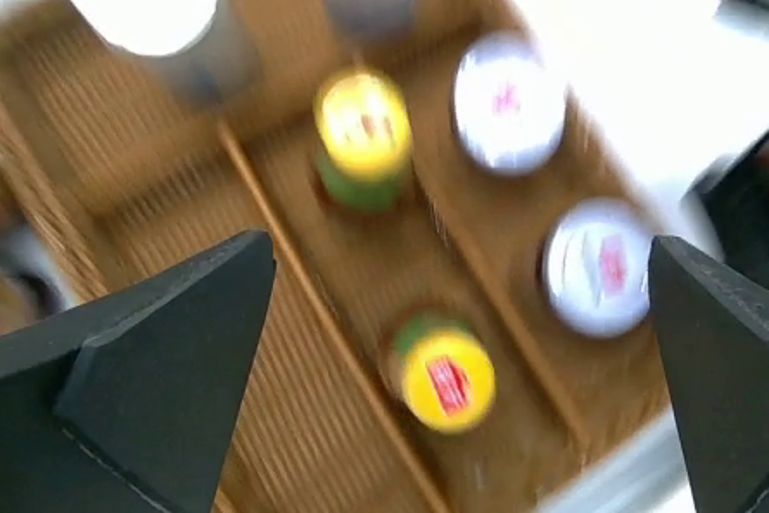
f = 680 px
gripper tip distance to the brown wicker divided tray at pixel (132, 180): 34.6 cm
